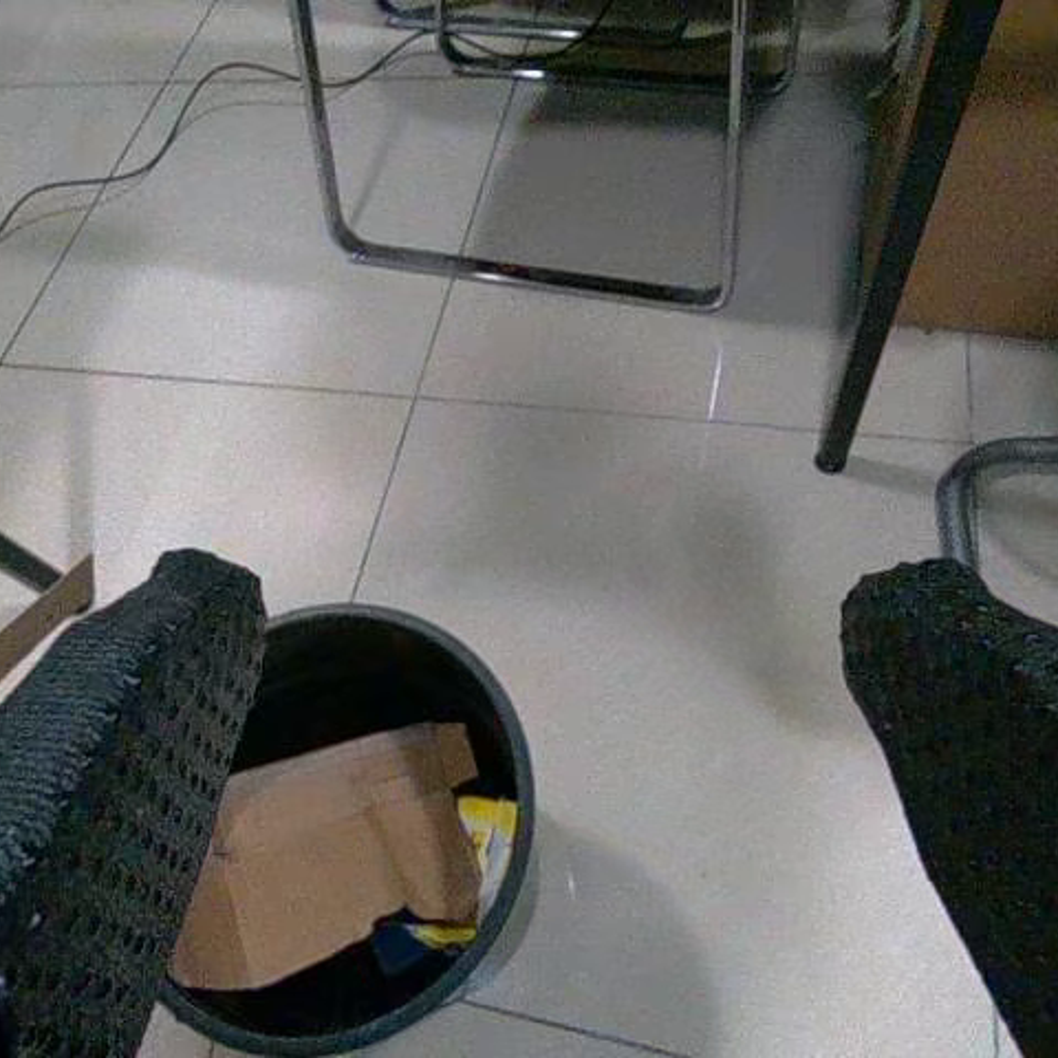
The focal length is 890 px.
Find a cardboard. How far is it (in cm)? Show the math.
Location: (344, 836)
Edge pixels: (291, 760), (345, 944)
Size in pixels = √((345 - 291)² + (944 - 760)²) = 192 px
Actual size ≈ 12.8 cm
Depth = focal length · actual size / size in pixels = 890 · 12.8 / 192 = 59.3 cm
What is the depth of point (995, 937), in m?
0.077
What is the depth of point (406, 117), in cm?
118.9
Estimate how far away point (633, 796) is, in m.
0.730
